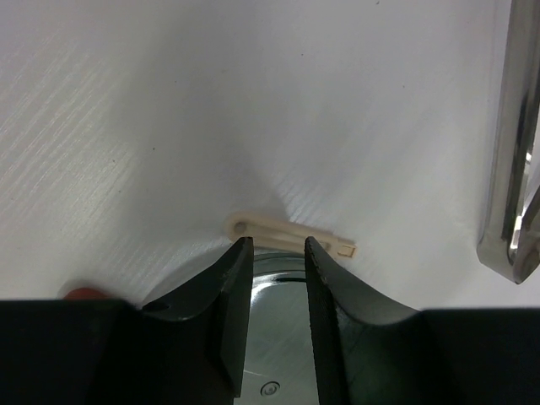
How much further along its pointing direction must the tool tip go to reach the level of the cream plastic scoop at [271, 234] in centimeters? 1.0 cm
